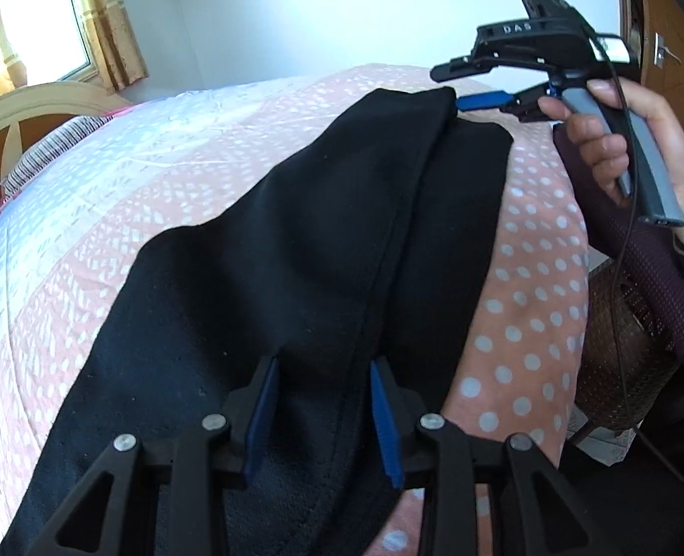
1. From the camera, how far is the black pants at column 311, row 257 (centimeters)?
Approx. 15.1 centimeters
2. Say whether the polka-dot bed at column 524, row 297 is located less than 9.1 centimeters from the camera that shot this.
No
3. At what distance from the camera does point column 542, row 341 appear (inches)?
Approx. 5.5 inches
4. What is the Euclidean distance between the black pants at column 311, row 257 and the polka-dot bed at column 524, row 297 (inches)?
Approx. 5.0 inches
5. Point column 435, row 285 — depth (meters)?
Approx. 0.153 meters
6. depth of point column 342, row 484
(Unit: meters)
Approx. 0.096 meters
